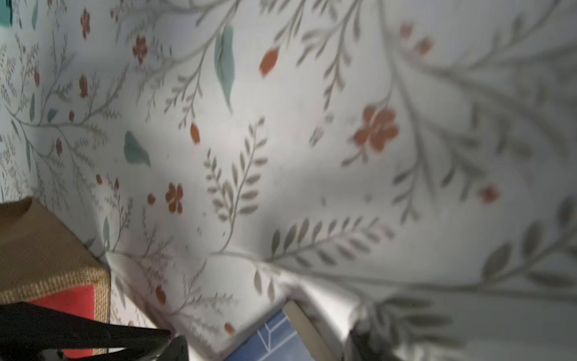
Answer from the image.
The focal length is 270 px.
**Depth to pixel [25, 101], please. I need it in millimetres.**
Close to 272 mm.

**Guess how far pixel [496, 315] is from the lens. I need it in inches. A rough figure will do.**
3 in, roughly.

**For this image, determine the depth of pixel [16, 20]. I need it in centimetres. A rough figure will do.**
About 27 cm from the camera.

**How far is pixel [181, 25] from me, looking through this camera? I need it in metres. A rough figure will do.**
0.13 m, roughly.

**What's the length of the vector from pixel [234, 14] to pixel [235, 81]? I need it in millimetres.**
My estimate is 24 mm.

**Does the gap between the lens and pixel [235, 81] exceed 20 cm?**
nope

